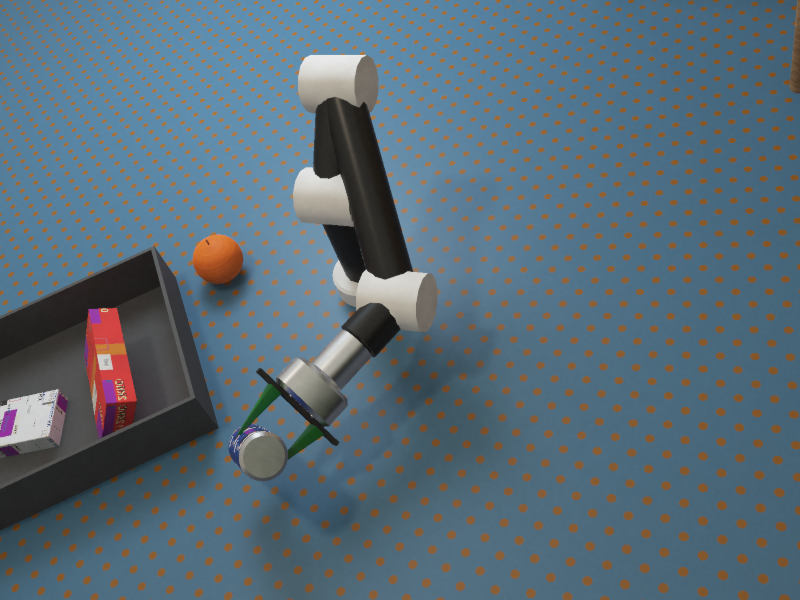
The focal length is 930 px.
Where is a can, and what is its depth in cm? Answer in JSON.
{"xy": [258, 453], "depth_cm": 99.6}
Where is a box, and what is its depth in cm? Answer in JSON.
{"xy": [108, 372], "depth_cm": 120.1}
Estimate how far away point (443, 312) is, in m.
1.244
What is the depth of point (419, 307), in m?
1.081
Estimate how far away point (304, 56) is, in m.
1.689
